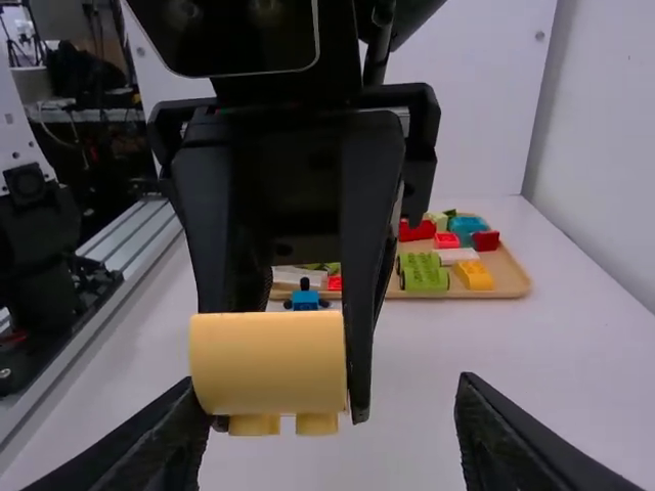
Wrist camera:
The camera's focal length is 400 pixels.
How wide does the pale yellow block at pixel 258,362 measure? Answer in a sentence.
Edge to edge, the pale yellow block at pixel 258,362 spans 21 mm.

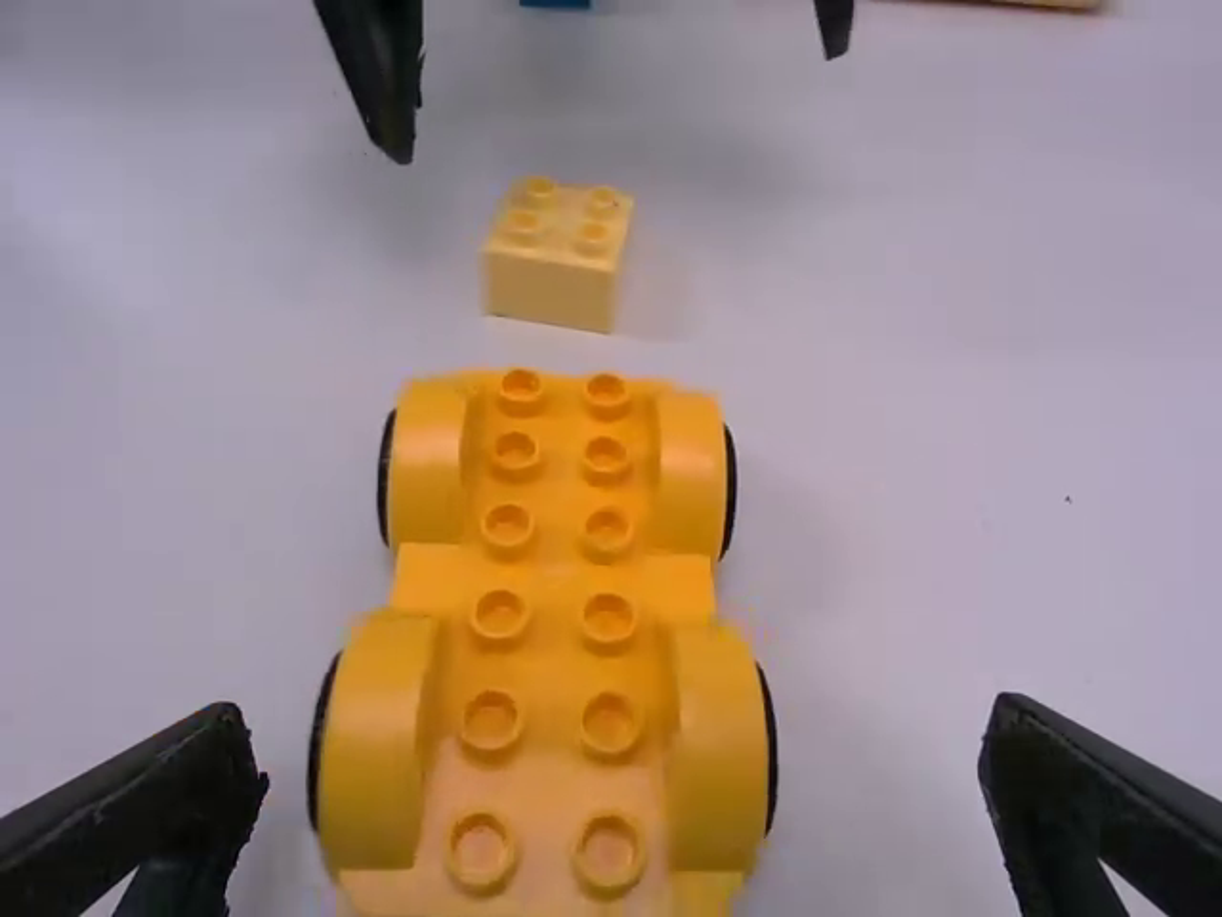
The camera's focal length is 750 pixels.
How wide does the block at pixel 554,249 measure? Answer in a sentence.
Edge to edge, the block at pixel 554,249 spans 33 mm.

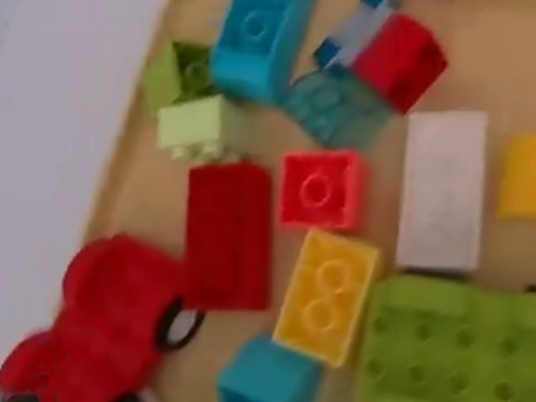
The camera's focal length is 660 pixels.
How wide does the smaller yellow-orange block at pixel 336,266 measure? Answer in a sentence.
Edge to edge, the smaller yellow-orange block at pixel 336,266 spans 32 mm.

